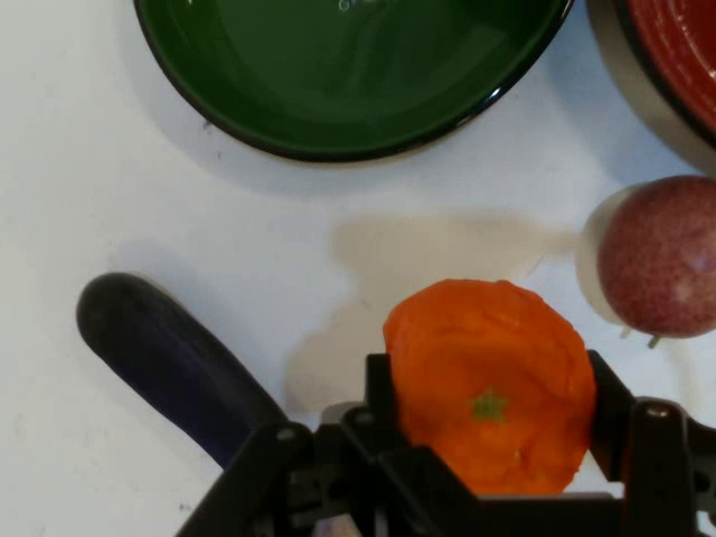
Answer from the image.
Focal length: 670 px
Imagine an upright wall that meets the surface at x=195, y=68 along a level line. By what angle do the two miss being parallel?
about 41 deg
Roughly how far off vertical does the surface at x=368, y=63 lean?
about 86 deg
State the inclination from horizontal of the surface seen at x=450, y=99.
about 52 deg
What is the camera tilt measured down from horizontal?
about 76 deg
